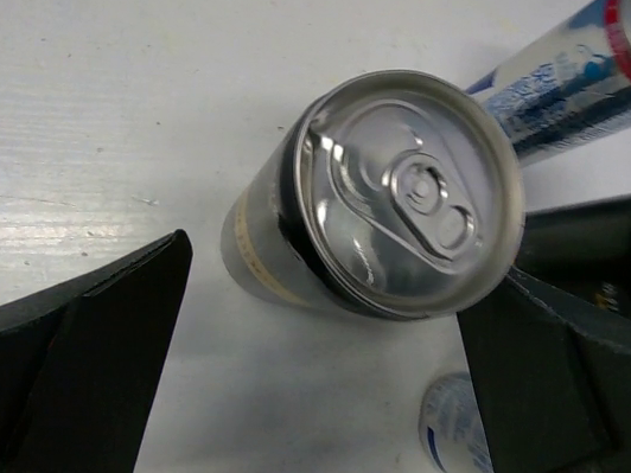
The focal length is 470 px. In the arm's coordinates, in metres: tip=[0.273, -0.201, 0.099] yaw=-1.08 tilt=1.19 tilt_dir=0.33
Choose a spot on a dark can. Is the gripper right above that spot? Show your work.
Dark can: at (383, 212)
Where the gripper would land: (317, 246)
Gap right in the image: about -0.005 m (as if seen from straight overhead; perspective puts the point's pixel right of the landing spot)
Gap up in the image: about -0.002 m
Image right, in the arm's axes = (cos(yaw), sin(yaw)) = (cos(-1.08), sin(-1.08)) = (0.471, -0.882)
Image up, in the arm's axes = (-sin(yaw), cos(yaw)) = (0.882, 0.471)
Move = gap right * image right + gap up * image up = -0.005 * (0.471, -0.882) + (-0.002) * (0.882, 0.471) = (-0.004, 0.003) m
Goal = tip + move = (0.273, -0.201) + (-0.004, 0.003) = (0.269, -0.198) m
Length of the move = sqrt((-0.004)^2 + 0.003^2) = 0.005 m
Lined up (within 0.02 m)? 0.005 < 0.02, so yes
